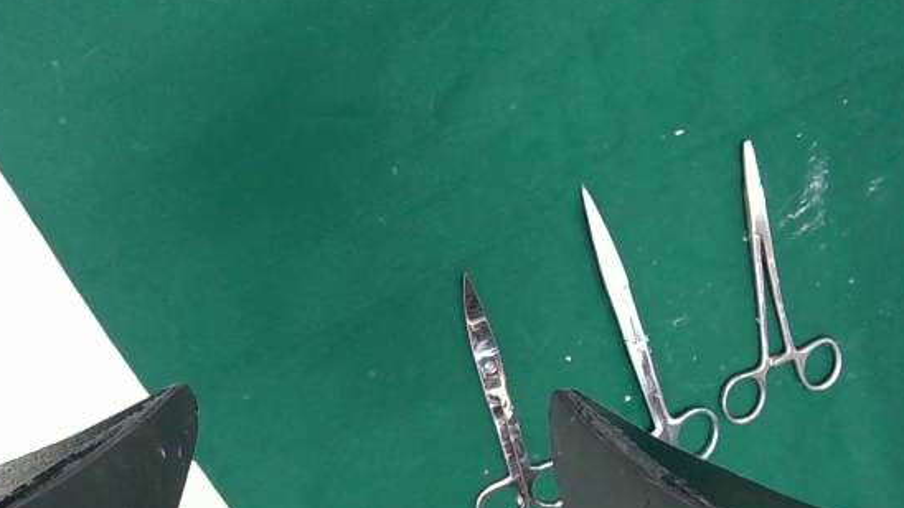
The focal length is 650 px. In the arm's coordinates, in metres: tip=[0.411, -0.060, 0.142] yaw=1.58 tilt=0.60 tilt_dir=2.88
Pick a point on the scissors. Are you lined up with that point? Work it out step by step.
Scissors: at (764, 258)
Spot straight below the gripper: (333, 278)
Error right in the picture ≈ 0.198 m
Error up in the picture ≈ 0.002 m
Picture right, in the arm's axes = (cos(yaw), sin(yaw)) = (cos(1.58), sin(1.58)) = (-0.009, 1.000)
Picture up, in the arm's axes = (-sin(yaw), cos(yaw)) = (-1.000, -0.009)
Move = error right · picture right + error up · picture up = 0.198 · (-0.009, 1.000) + 0.002 · (-1.000, -0.009) = (-0.004, 0.198) m
Target = tip + move = (0.411, -0.060) + (-0.004, 0.198) = (0.407, 0.138) m
Distance to move = √((-0.004)² + 0.198²) = 0.198 m
Lined up (within 0.02 m)? 0.198 ≥ 0.02, so no
